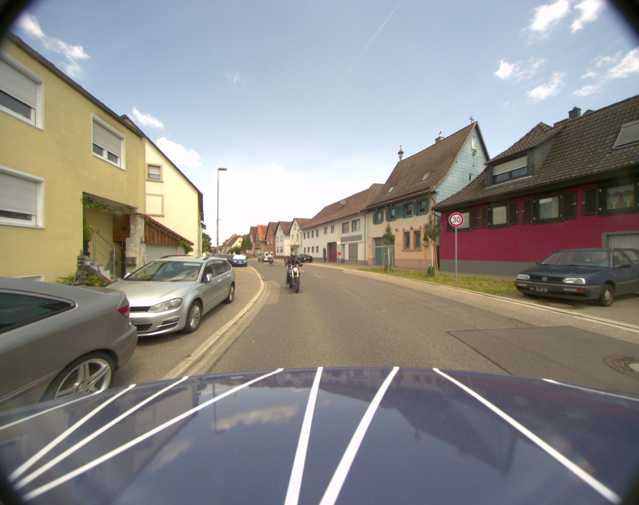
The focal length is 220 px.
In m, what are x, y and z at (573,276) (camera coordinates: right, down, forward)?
(6.51, 0.54, 5.78)

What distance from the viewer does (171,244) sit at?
13.4 metres

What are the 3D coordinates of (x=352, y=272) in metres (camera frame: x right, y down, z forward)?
(2.56, 1.40, 18.03)

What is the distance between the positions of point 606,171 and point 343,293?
11088 mm

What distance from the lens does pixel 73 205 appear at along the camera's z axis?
7123mm

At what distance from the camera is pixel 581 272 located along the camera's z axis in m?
5.96

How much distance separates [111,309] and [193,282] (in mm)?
3435

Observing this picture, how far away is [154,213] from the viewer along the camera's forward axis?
61.4ft

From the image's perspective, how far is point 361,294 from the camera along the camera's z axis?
354 inches

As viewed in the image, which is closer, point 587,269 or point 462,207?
point 587,269

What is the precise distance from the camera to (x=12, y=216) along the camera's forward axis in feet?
18.6

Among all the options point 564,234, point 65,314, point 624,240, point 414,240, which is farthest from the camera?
point 414,240

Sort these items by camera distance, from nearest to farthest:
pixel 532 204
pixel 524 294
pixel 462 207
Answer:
1. pixel 524 294
2. pixel 532 204
3. pixel 462 207

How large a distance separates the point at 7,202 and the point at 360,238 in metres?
23.7

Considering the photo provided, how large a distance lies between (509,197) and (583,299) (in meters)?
8.14

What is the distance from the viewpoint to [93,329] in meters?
2.22

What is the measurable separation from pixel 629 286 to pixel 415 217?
1341 centimetres

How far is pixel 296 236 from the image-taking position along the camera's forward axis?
47.2 m

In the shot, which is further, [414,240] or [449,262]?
[414,240]

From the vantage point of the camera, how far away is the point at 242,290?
34.5ft

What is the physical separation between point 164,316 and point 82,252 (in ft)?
21.5

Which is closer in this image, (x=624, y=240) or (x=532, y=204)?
(x=624, y=240)

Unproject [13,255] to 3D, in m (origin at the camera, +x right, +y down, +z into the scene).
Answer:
(-7.70, 0.01, 5.62)
